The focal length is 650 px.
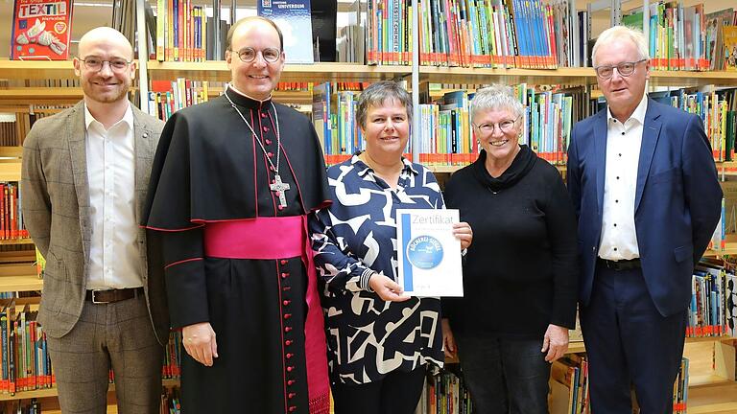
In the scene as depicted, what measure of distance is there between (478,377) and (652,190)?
102 cm

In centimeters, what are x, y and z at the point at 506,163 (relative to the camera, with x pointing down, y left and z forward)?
(-18, -57, 268)

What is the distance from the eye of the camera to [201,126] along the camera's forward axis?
2166 millimetres

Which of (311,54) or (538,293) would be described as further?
(311,54)

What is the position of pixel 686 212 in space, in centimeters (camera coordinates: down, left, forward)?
(2, -126, 258)

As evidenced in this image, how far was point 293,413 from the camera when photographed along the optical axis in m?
2.27

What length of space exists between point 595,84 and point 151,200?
2730 mm

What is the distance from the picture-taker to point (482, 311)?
2.64 metres

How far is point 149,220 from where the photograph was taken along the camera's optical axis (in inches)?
83.7

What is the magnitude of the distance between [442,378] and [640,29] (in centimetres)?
222

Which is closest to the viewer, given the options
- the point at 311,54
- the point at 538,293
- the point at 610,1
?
the point at 538,293

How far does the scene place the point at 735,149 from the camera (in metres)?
3.73

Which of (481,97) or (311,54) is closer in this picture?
(481,97)

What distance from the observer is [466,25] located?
331 cm

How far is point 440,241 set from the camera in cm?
246

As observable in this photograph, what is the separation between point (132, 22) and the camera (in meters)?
3.06

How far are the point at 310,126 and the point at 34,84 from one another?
4164 mm

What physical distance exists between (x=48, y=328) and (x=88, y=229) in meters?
0.38

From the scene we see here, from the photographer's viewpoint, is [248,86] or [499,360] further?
[499,360]

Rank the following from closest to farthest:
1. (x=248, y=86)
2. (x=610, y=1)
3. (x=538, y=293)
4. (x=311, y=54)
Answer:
(x=248, y=86), (x=538, y=293), (x=311, y=54), (x=610, y=1)

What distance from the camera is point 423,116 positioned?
10.7 ft

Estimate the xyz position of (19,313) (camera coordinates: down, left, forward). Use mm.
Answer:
(508, 1657, 3086)

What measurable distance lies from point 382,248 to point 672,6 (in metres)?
2.42
